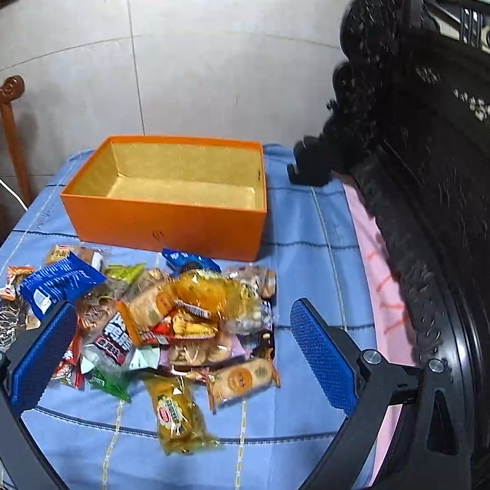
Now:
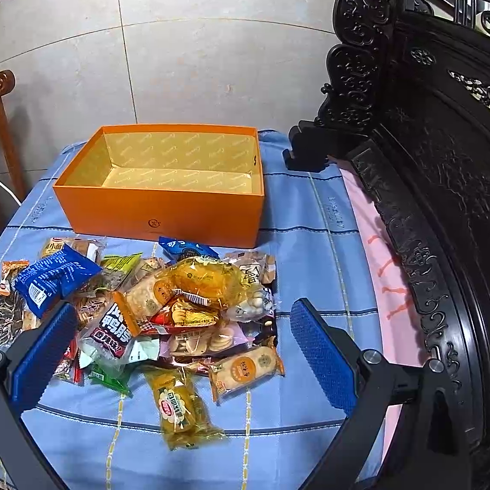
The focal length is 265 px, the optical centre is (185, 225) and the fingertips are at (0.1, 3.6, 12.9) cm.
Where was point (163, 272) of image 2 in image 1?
[165, 283]
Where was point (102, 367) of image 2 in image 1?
[103, 373]
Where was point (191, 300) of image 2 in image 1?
[191, 311]
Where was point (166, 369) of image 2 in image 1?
[165, 377]
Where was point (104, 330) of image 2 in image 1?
[107, 338]
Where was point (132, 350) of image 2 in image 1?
[132, 358]
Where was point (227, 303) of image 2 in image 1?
[227, 315]
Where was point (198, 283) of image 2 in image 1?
[199, 296]
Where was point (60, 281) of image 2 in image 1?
[65, 288]
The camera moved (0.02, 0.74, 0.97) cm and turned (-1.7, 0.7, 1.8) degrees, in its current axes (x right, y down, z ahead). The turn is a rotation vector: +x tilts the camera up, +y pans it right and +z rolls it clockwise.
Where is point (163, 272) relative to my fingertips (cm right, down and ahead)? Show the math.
In image 1: (165, 283)
Lens distortion: small
With the camera's turn undone = (165, 283) rotated by (1.7, -0.7, -1.8) degrees = (164, 276)
Disparity in y = 276 - 272 = 4 px, too small to triangulate
Depth by eye ≈ 31.5 cm
Right of the camera = (x - centre x) · depth / focal length = (163 - 185) · 31.5 / 265 = -2.6 cm
Down from the camera = (y - centre y) · depth / focal length = (272 - 225) · 31.5 / 265 = 5.6 cm
Offset = (right, down, depth) - fingertips = (-2.6, 5.6, 31.5) - (0.1, 3.6, 12.9) = (-2.7, 2.0, 18.6) cm
Is that point where the fingertips would close? no
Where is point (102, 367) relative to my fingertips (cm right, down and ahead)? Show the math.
In image 1: (103, 373)
Lens distortion: too large to triangulate
Depth by eye ≈ 26.2 cm
Right of the camera ≈ -9.5 cm
Down from the camera ≈ 16.3 cm
Offset = (right, down, depth) - fingertips = (-9.5, 16.3, 26.2) - (0.1, 3.6, 12.9) = (-9.6, 12.7, 13.3) cm
Is that point where the fingertips would close? no
